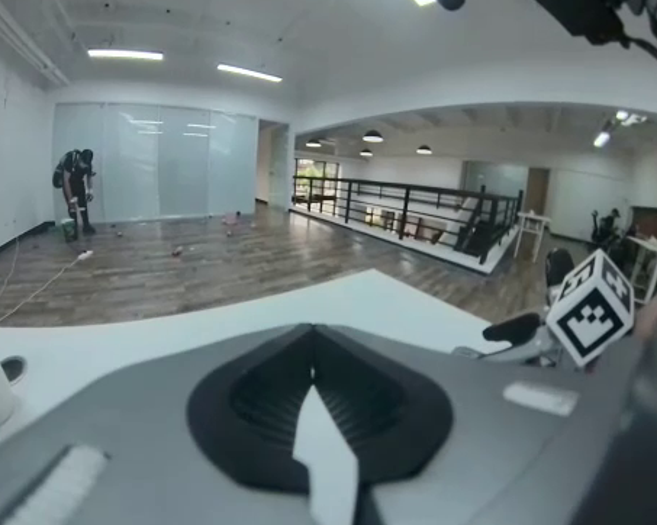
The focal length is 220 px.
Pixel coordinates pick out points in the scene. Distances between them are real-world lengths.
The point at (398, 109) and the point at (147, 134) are 4.3 m apart.
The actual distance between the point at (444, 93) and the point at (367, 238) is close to 2.4 m.
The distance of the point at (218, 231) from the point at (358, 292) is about 3.3 m.
